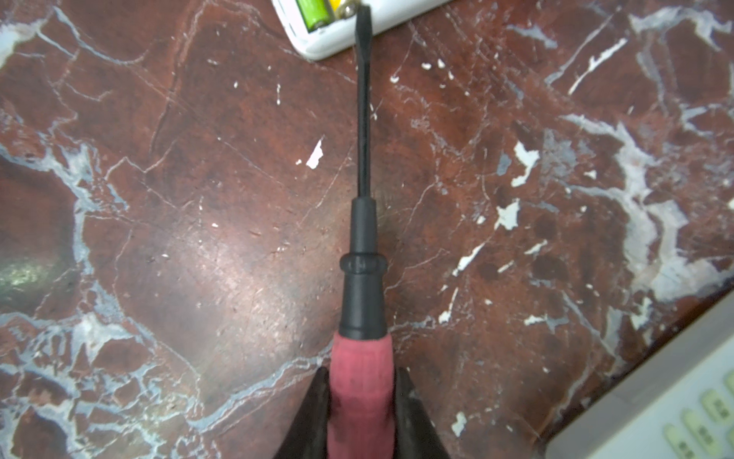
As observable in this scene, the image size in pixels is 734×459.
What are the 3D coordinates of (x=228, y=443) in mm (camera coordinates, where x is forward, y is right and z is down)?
(105, -52, 81)

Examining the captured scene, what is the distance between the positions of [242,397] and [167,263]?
6.0cm

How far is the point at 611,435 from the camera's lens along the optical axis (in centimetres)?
8.9

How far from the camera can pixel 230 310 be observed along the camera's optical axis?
10.6cm

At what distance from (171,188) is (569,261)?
167mm

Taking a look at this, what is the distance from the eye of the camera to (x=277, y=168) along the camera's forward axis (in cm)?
10.8

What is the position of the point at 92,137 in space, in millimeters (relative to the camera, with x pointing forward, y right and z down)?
(108, -111, -37)

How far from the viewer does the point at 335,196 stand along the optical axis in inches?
4.23

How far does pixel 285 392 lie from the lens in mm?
105

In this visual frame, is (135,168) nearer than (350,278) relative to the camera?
No

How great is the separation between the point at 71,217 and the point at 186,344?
69 millimetres

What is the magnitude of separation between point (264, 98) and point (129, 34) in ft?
0.206

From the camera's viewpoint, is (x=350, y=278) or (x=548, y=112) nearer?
(x=350, y=278)

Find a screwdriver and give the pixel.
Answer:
(363, 277)

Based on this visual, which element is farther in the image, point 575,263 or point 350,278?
point 575,263

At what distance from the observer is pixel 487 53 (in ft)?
0.354

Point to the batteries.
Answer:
(317,11)

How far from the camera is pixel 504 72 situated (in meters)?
0.108

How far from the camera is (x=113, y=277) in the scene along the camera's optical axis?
10.7cm
